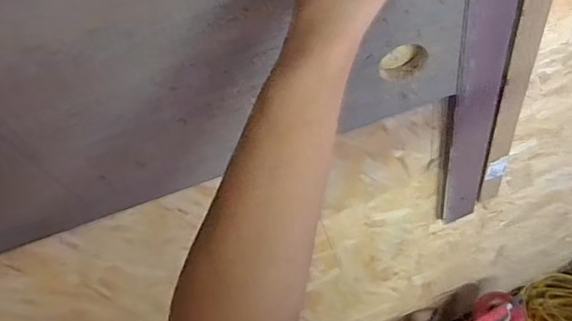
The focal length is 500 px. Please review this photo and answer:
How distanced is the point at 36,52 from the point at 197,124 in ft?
0.458

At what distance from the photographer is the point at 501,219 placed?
1.005 meters

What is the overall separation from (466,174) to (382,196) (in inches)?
5.30

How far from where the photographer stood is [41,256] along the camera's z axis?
635 millimetres

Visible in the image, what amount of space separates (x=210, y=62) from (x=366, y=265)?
63.2cm

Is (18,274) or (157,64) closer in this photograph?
(157,64)

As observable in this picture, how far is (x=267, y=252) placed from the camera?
0.321 metres

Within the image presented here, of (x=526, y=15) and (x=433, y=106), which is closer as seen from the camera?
(x=526, y=15)

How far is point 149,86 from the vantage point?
42.3cm

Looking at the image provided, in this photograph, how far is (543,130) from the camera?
0.724 m

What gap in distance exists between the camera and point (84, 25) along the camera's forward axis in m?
0.359

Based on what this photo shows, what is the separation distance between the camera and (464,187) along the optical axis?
77.0cm

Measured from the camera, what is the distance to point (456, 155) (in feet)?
2.168

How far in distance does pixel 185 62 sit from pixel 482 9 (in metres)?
0.269

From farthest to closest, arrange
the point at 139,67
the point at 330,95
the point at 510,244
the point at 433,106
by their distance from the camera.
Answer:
the point at 510,244 > the point at 433,106 > the point at 139,67 > the point at 330,95

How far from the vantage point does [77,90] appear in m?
0.416

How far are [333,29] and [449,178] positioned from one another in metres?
0.507

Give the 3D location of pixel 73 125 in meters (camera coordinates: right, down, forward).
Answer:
(-0.168, -0.031, 0.444)

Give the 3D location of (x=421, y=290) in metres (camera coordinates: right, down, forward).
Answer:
(0.335, 0.316, 1.217)

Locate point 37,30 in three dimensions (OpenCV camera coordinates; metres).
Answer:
(-0.161, -0.088, 0.358)

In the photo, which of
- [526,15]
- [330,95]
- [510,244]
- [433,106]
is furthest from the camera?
[510,244]

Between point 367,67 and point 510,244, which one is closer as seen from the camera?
point 367,67

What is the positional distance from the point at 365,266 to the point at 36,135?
2.128 feet
